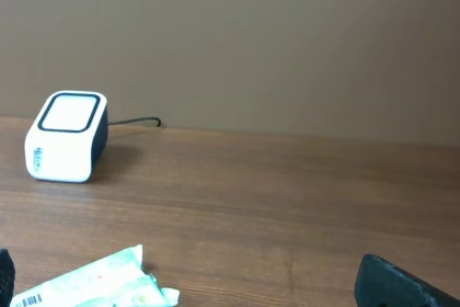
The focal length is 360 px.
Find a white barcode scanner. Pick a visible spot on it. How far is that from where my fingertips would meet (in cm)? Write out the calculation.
Where the fingertips would meet: at (184, 271), depth ≈ 9.5 cm
White barcode scanner: at (68, 134), depth ≈ 45.4 cm
Ahead = object depth − fingertip depth = 45.4 − 9.5 = 35.9 cm
Right of the fingertips ≈ -14.9 cm
Down from the fingertips ≈ -4.3 cm
Distance = √(ahead² + right² + down²) = √(35.9² + (-14.9)² + (-4.3)²) = 39.1 cm
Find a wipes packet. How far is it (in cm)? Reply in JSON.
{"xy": [106, 296], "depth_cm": 26.6}
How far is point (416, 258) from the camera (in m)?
0.35
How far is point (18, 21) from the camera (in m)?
0.59
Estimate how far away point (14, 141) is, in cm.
56.9
